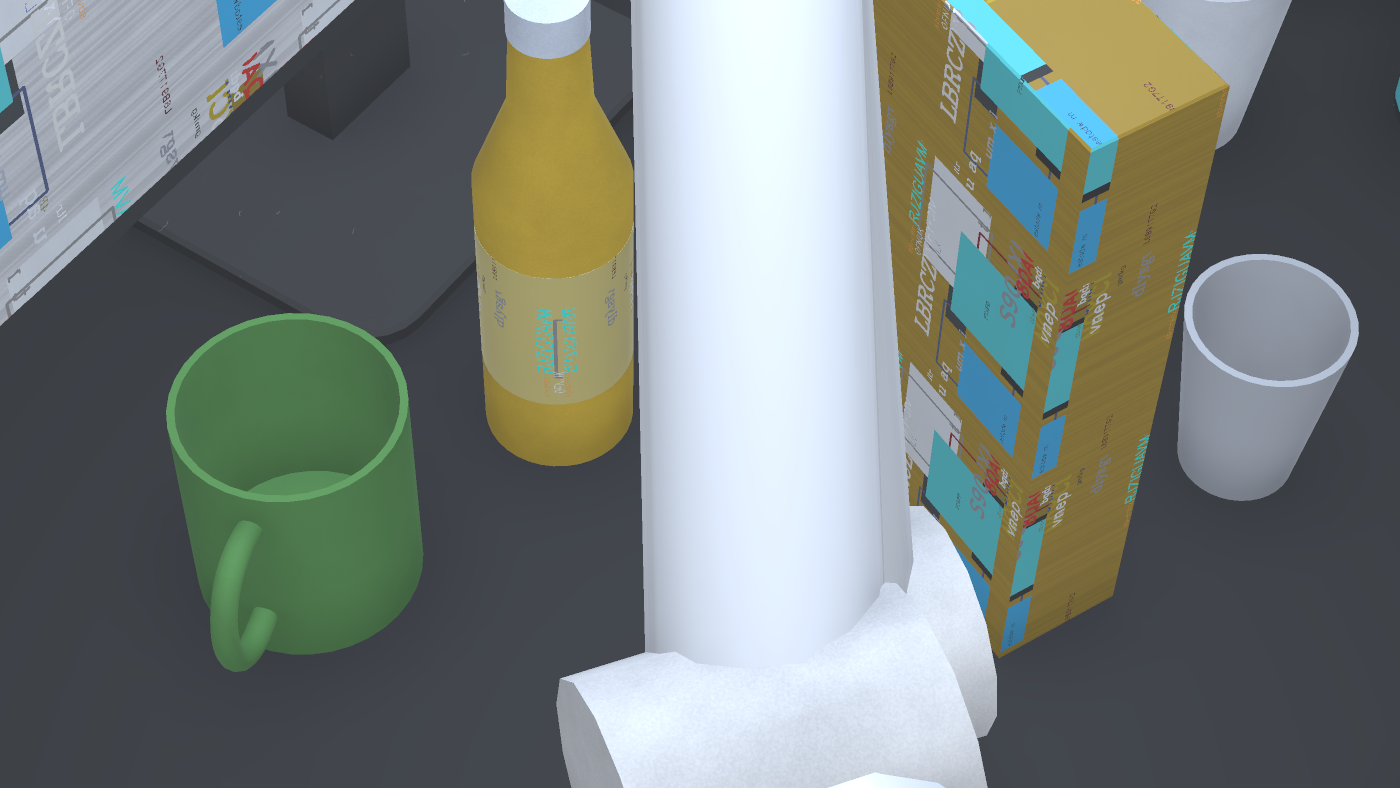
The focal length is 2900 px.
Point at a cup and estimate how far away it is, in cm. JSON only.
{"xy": [1266, 340], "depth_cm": 115.2}
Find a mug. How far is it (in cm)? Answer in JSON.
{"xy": [292, 439], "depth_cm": 113.5}
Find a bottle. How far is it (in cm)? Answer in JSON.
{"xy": [554, 248], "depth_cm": 105.8}
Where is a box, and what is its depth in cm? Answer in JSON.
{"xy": [1037, 275], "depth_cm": 95.0}
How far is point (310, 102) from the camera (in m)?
1.246
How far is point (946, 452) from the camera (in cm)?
106.9
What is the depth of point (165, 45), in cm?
109.3
